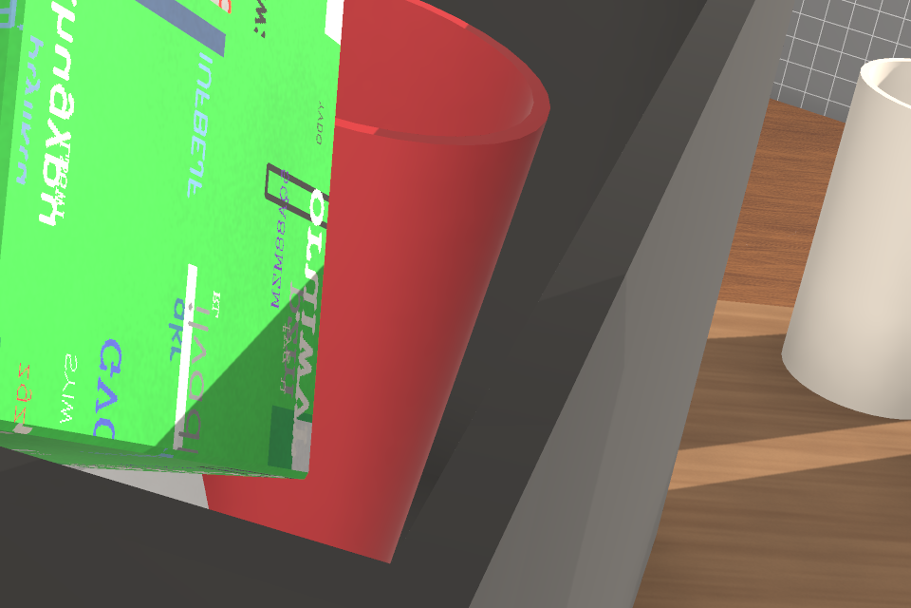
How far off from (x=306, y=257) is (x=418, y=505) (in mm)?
341

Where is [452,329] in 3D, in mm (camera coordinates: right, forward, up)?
(-1, 320, -4)

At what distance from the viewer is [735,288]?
240.4 centimetres

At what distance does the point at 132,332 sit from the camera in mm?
184

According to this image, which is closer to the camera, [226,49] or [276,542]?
[276,542]

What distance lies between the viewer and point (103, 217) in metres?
0.178

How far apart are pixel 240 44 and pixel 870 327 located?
1.578ft

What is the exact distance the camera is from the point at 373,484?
327 millimetres

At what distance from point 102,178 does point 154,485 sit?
12.5 cm

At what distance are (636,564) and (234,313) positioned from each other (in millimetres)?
283

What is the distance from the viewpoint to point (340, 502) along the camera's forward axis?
0.324 m

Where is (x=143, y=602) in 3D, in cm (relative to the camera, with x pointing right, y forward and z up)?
(-2.4, 14.6, -2.3)

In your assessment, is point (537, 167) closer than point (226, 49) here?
No

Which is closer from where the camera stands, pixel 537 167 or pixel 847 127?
pixel 537 167

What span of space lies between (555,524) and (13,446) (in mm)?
57

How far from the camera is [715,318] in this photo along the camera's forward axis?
0.717 metres

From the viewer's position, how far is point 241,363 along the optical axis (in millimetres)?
208

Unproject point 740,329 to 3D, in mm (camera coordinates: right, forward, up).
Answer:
(108, 712, -9)

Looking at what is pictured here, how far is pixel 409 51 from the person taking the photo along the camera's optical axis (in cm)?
35.2

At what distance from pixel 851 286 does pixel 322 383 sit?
38.2 cm

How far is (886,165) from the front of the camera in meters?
0.635

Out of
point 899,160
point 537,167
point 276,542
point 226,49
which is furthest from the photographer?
point 899,160

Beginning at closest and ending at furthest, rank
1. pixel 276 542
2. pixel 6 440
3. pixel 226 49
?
1. pixel 276 542
2. pixel 6 440
3. pixel 226 49
